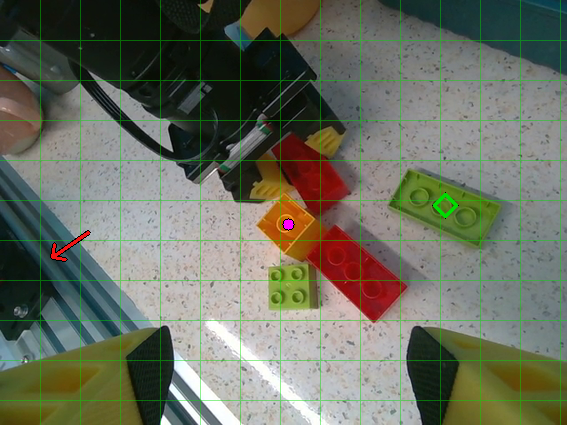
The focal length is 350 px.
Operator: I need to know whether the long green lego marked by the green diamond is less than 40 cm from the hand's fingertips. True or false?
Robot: true
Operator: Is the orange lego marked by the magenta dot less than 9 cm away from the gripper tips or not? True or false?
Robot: false
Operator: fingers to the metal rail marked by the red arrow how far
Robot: 39.0 cm
